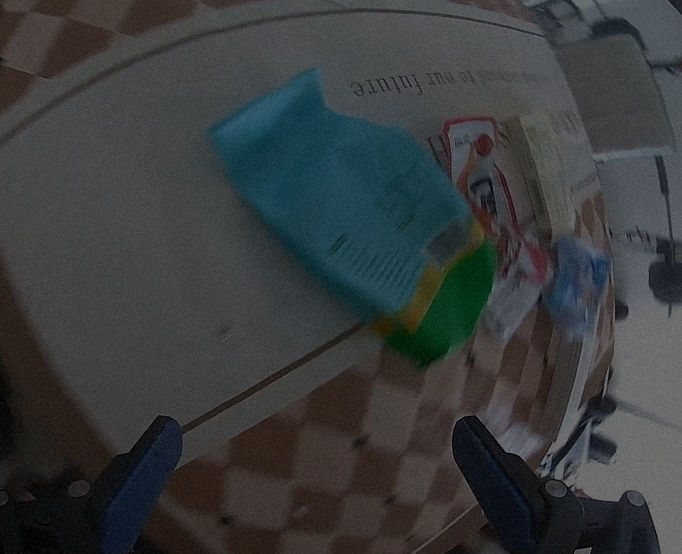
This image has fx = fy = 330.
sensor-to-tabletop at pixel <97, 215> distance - 16 centimeters
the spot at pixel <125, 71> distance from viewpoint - 16 centimeters
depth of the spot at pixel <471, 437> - 9 centimeters
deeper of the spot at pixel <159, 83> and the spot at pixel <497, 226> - The spot at pixel <497, 226>
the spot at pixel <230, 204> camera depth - 20 centimeters
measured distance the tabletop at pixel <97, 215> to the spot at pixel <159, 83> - 10 centimeters
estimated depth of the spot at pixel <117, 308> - 17 centimeters
